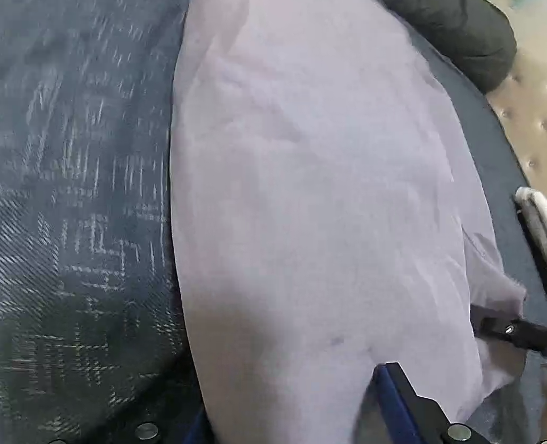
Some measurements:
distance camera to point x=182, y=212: 10 centimetres.
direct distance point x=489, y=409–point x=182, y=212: 26 centimetres.
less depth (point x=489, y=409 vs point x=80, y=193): Point x=80, y=193.
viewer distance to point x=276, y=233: 10 centimetres.
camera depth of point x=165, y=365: 9 centimetres.
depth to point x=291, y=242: 11 centimetres.
